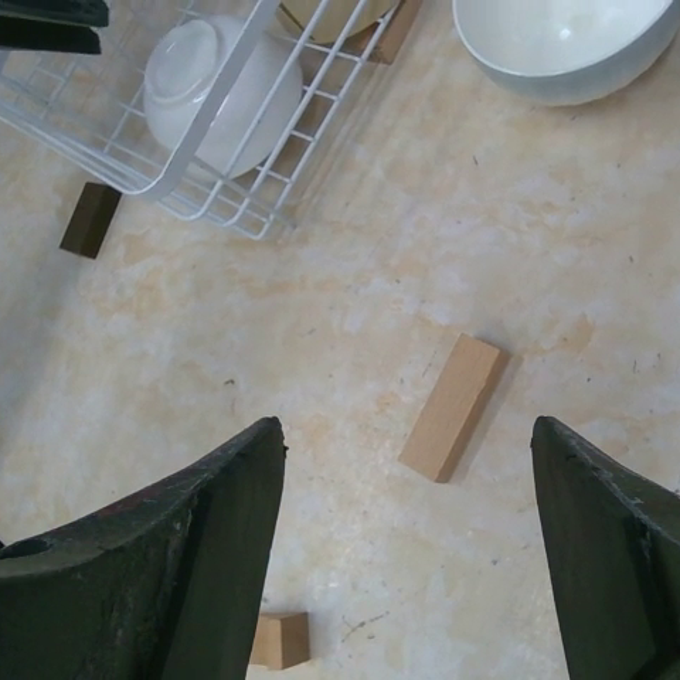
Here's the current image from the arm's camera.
Q: To blur out the wooden block @ 475,364 for privacy, which half of the image can stay sharp, left or right?
A: left
Q: Is it false that the wooden block @ 475,364 sits left of the photo's centre?
A: yes
